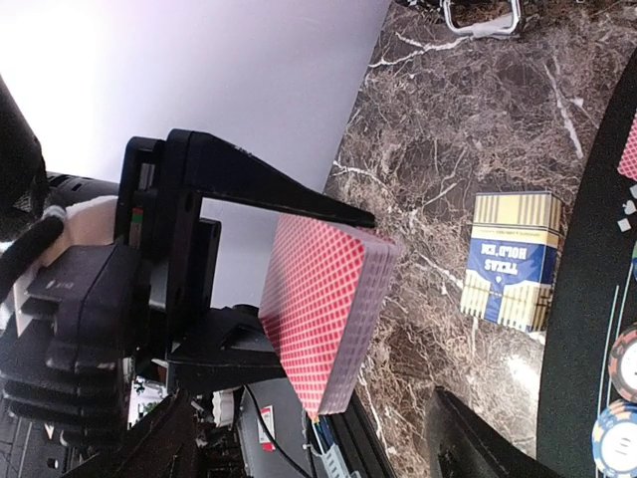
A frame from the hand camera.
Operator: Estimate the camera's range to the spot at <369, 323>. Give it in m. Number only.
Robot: 0.103
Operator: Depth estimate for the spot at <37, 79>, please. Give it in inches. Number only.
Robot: 14.6
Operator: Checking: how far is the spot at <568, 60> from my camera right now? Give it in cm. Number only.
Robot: 17.5
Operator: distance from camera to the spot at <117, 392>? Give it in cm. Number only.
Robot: 5.1
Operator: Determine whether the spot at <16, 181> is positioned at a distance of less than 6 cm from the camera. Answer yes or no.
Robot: no
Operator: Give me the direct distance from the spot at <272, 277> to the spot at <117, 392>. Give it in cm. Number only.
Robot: 12.2
